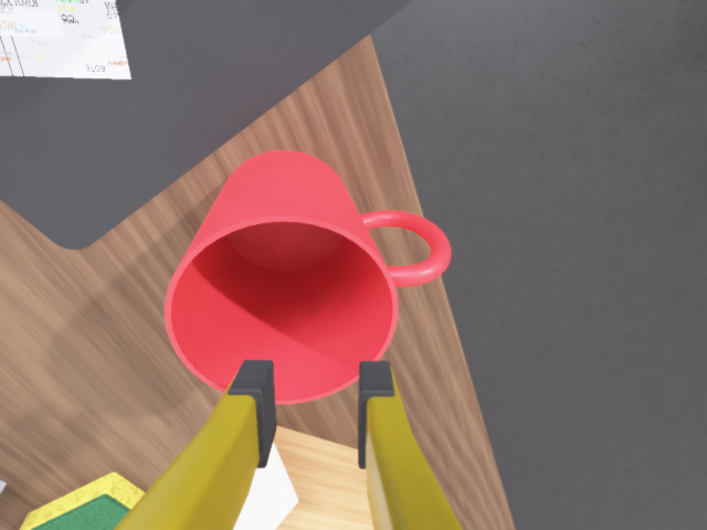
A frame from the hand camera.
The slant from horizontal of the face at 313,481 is 90 deg.
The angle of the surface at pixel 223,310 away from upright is 2 deg.
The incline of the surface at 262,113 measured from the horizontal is 6 deg.
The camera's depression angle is 60 deg.
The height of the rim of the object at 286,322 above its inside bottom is 11.6 centimetres.
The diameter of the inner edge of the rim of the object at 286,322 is 9.1 centimetres.
